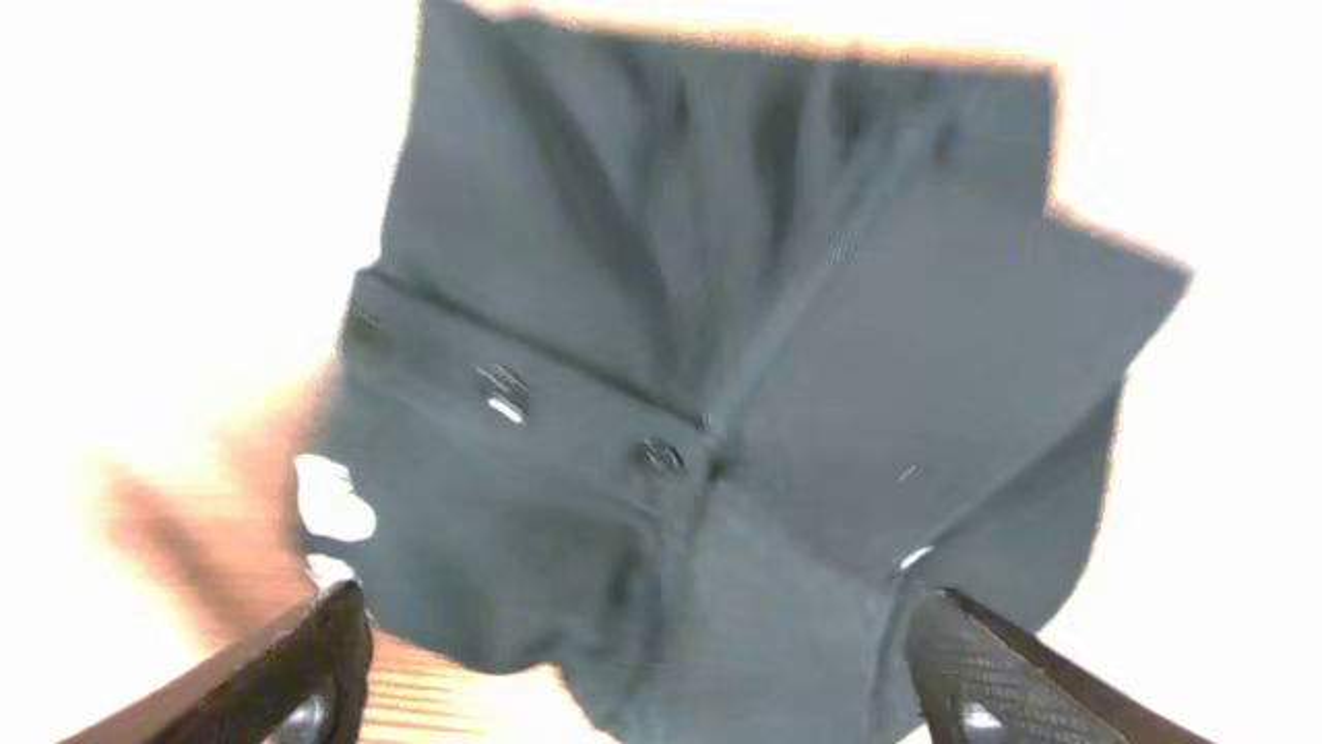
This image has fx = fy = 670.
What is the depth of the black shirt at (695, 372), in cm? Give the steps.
True span: about 23.4 cm
Edges: (355, 281), (1104, 481)
Span in the image = sqrt((1104 - 355)^2 + (481 - 281)^2) = 775 px
Distance = focal length * true span / span in the image = 670 * 23.4 / 775 = 20.2 cm
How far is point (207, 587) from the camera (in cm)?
26.6
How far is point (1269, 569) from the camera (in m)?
0.175
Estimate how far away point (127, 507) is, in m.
0.271
